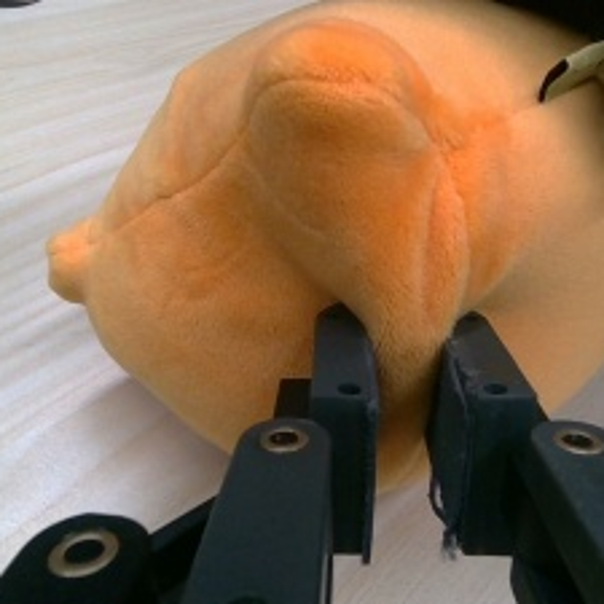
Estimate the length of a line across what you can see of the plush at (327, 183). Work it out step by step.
Actual size ~ 11.2 cm
Opposite edges: (191, 65), (570, 394)
Size in the image = sqrt((570 - 191)**2 + (394 - 65)**2) = 502 px
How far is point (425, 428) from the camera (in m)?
0.101
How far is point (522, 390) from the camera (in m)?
0.078
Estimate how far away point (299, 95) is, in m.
0.082
